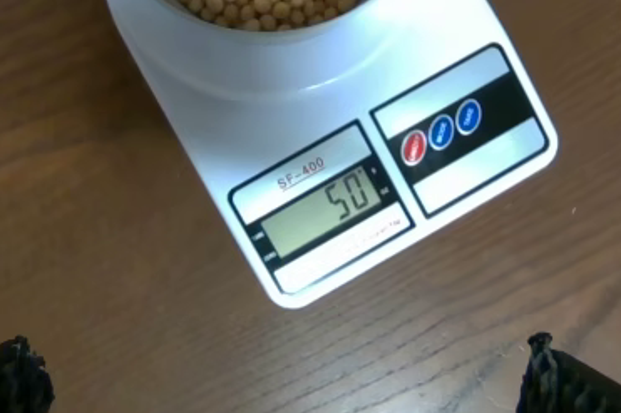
From fingertips to the scale @ x=360, y=122, what's the distance? Answer in a sentence. Right now, the scale @ x=360, y=122 is 16.4 cm from the gripper tips.
